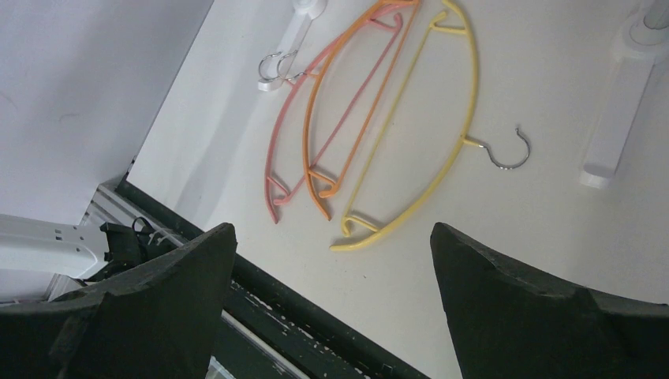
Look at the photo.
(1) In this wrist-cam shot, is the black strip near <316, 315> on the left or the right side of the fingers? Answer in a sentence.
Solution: I'm going with left.
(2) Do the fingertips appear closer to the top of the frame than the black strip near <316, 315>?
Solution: Yes.
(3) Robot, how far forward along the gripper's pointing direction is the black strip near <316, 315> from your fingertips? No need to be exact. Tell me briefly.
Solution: Roughly 87 mm.
